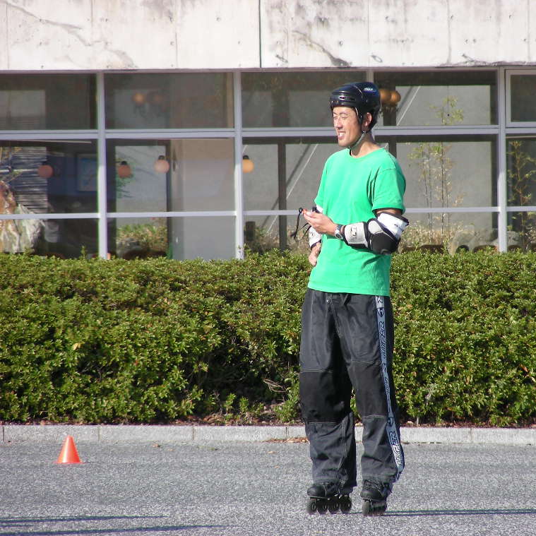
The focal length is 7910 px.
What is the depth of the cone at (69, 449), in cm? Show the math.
Endpoints: (69, 435), (69, 464)
Real size ~ 15.0 cm
Apparent size = 464 - 435 = 29 px
Distance from the camera = focal length * real size / apparent size = 7910 * 15.0 / 29 = 4091.4 cm
